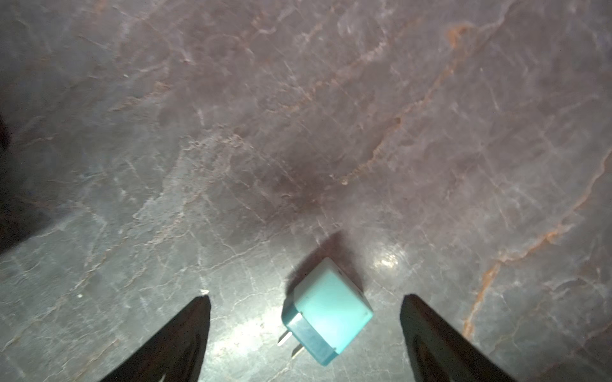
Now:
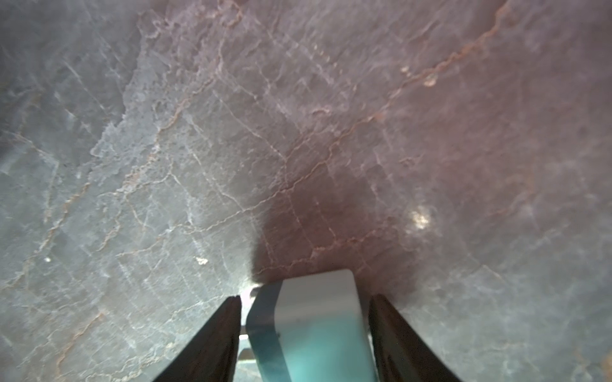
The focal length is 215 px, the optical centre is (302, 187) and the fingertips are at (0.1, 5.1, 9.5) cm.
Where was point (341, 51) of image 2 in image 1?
[297, 164]
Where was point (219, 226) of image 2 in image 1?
[219, 266]
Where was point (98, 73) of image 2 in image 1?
[148, 167]
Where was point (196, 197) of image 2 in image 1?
[205, 247]
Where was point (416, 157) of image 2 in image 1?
[340, 222]
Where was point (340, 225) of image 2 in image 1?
[298, 264]
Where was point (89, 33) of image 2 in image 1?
[146, 145]
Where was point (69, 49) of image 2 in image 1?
[130, 152]
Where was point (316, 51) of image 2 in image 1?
[284, 163]
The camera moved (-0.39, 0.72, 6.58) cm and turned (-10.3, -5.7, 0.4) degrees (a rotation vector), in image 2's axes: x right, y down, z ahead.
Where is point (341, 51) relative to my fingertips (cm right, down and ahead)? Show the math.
Match in image 1: (297, 164)
Lens distortion: small, but non-square pixels can throw off triangulation
Depth: about 8.5 cm
Right of the camera: about 1.6 cm
Down from the camera: about -5.0 cm
Offset = (right, down, depth) - fingertips = (1.6, -5.0, 8.5) - (0.1, 5.1, 9.5) = (1.5, -10.1, -1.0) cm
Between the fingers? no
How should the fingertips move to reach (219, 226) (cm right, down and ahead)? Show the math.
Match in image 1: (219, 266)
Lens distortion: small
Without the rotation = (219, 266) rotated by (10.3, 5.7, -0.4) degrees = (246, 223)
Disparity in x = 246 - 219 = 27 px
Pixels from centre = 246 - 302 = -56 px
Depth = (focal length * move right - pixels from centre * move ahead) / disparity = (215 * (-0.39) - (-56) * 6.58) / 27 = (-83.85 - (-368.48)) / 27 = 284.63 / 27 = 10.5 cm
Right of the camera = (x - centre x) * depth / focal length = (219 - 302) * 10.5 / 215 = -4.1 cm
Down from the camera = (y - centre y) * depth / focal length = (226 - 187) * 10.5 / 215 = 1.9 cm
Offset = (right, down, depth) - fingertips = (-4.1, 1.9, 10.5) - (0.1, 5.1, 9.5) = (-4.2, -3.2, 1.0) cm
Between the fingers? no
